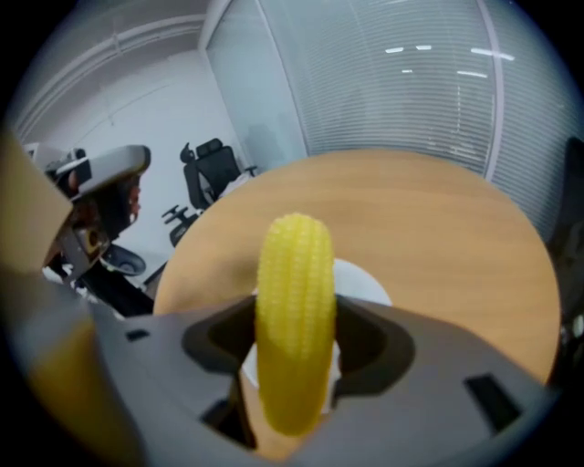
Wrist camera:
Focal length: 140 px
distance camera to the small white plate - 0.127 m
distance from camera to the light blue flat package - Can't see any light blue flat package
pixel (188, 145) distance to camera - 1.039 m
